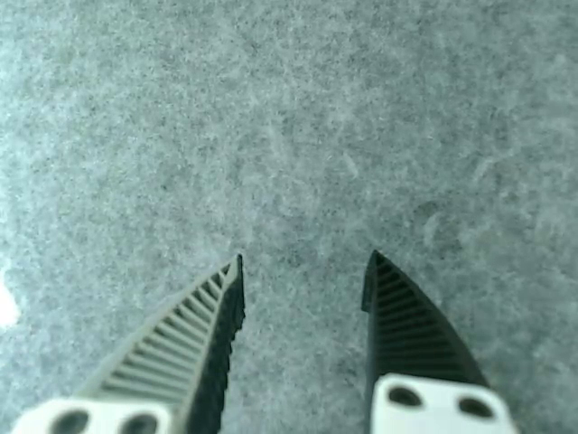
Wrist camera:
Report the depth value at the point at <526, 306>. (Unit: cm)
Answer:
15.0
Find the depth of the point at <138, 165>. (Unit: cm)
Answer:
16.0
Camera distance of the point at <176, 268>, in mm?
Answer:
155
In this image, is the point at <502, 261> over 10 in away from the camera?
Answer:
No
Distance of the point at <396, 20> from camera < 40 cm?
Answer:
Yes
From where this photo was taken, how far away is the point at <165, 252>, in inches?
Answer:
6.1
